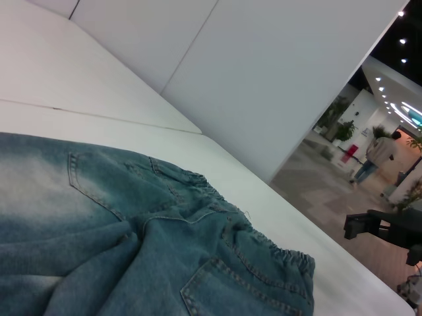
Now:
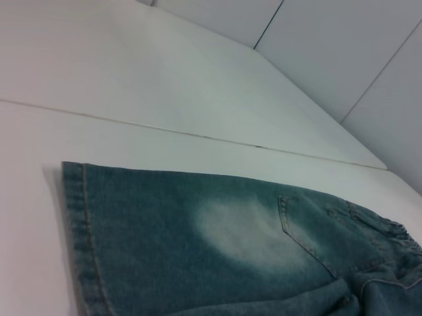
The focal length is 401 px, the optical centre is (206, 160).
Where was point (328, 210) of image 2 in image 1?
[127, 165]
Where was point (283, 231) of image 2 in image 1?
[70, 185]
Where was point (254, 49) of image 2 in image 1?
[69, 19]
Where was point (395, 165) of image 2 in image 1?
[209, 130]
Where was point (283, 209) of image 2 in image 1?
[72, 165]
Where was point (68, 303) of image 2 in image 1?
out of view
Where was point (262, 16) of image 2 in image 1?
out of view
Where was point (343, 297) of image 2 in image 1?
[123, 235]
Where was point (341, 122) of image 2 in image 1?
[161, 92]
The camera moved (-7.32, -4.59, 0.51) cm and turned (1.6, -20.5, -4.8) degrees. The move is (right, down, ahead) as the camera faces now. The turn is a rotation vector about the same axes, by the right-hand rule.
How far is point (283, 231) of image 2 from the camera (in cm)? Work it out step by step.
Match in image 1: (70, 185)
Lens distortion: small
Corrected for the turn = (70, 185) rotated by (-1.6, 20.5, 4.8) degrees = (216, 190)
Disparity in x = 216 - 283 = -67 px
Pixels from centre = 216 - 206 = 10 px
Depth = (focal length * move right - pixels from centre * move ahead) / disparity = (401 * (-7.32) - 10 * 0.51) / (-67) = (-2935.32 - 5.1) / (-67) = -2940.42 / (-67) = 43.9 cm
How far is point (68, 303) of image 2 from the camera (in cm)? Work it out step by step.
Match in image 1: out of view, so can't triangulate
Estimated depth: about 24.6 cm
